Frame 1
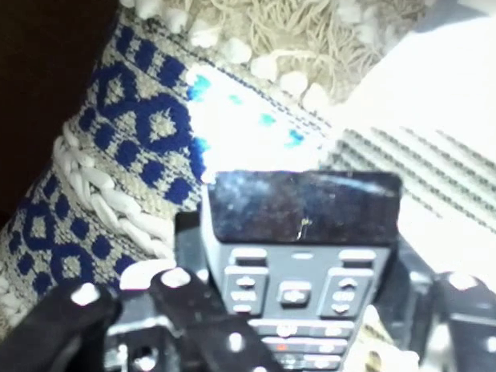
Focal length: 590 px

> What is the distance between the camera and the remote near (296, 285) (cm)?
15.0
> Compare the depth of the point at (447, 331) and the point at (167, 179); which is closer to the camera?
point at (447, 331)
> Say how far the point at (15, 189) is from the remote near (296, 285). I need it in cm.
46.2
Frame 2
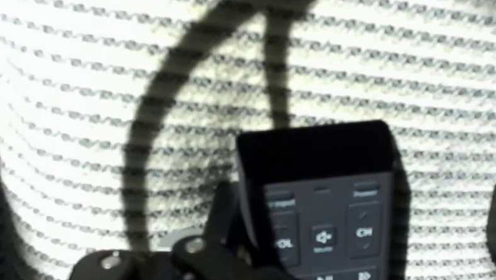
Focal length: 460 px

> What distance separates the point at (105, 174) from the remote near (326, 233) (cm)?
6.9
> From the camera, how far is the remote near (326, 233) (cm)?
14.3
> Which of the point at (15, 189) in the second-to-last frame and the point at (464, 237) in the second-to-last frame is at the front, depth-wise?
point at (464, 237) in the second-to-last frame
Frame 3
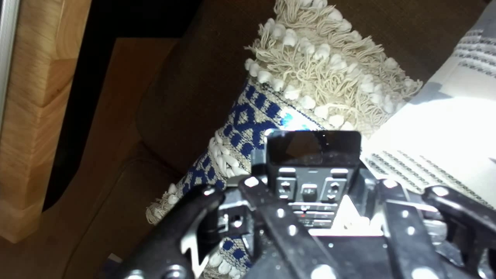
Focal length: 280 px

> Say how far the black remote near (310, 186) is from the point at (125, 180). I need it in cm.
54.9
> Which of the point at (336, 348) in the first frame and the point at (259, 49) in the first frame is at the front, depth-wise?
point at (336, 348) in the first frame
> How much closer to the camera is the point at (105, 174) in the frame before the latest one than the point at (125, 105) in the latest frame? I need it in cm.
99.2
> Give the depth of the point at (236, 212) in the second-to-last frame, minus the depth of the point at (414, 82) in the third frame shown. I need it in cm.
-21.8
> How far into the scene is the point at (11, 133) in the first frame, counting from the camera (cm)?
51.2
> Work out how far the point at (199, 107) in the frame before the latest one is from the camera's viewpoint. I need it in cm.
13.9
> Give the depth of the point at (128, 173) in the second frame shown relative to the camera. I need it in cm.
14.0
